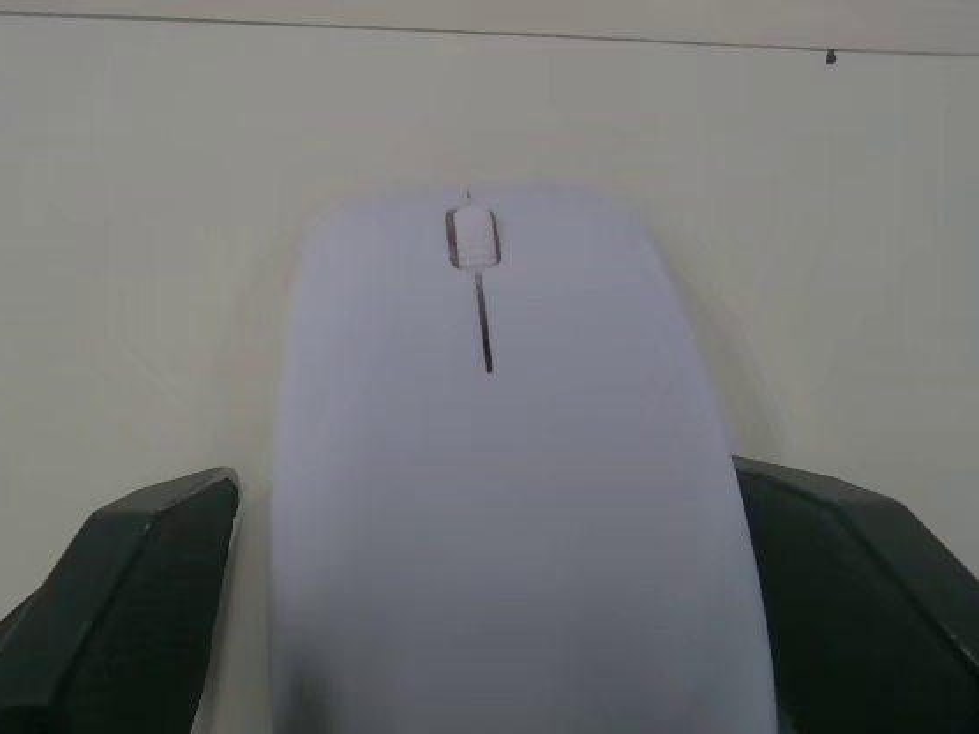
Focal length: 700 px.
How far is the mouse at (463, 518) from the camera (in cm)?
8.1
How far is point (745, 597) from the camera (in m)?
0.075
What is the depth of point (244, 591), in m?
0.095
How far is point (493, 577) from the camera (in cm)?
7.5
